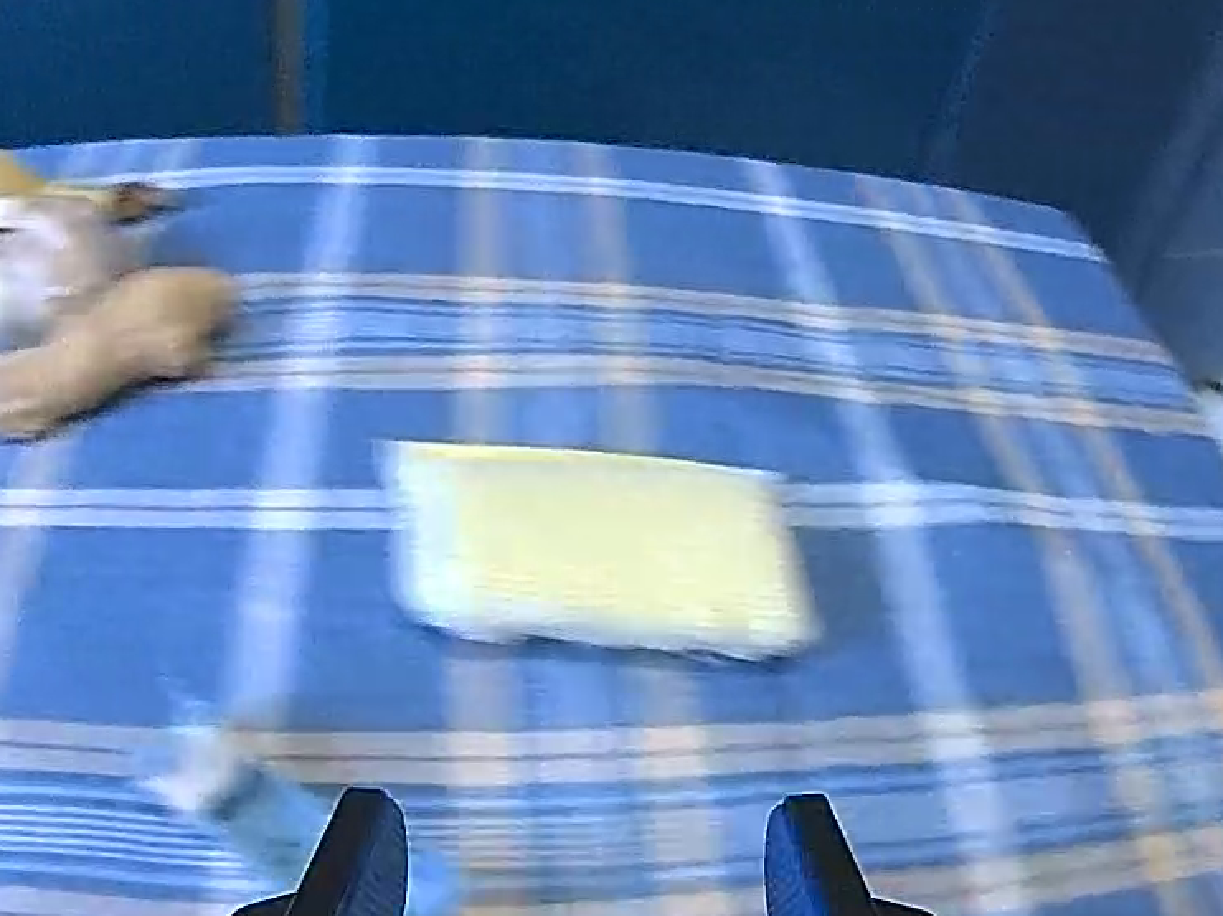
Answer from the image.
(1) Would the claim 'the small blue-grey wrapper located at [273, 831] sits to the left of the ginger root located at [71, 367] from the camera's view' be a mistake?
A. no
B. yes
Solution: B. yes
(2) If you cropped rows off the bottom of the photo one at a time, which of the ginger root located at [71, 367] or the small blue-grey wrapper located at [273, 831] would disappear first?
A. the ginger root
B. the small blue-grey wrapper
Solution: B. the small blue-grey wrapper
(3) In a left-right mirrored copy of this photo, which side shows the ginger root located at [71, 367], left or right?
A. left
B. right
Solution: B. right
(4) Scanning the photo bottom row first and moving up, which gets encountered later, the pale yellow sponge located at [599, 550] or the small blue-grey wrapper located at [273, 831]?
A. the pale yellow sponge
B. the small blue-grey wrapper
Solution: A. the pale yellow sponge
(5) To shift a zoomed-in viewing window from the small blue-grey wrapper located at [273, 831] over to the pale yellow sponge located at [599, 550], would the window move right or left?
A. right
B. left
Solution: A. right
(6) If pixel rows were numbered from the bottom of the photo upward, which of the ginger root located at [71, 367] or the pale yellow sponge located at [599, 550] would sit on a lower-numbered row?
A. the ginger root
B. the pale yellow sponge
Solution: B. the pale yellow sponge
